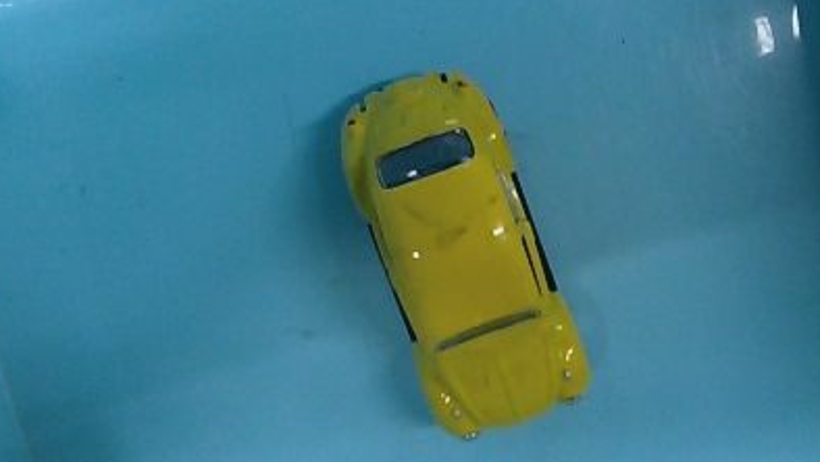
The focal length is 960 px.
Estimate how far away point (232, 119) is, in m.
0.299
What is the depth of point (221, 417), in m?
0.306
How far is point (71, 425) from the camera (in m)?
0.305
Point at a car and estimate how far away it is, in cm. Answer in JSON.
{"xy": [429, 163], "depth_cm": 26.7}
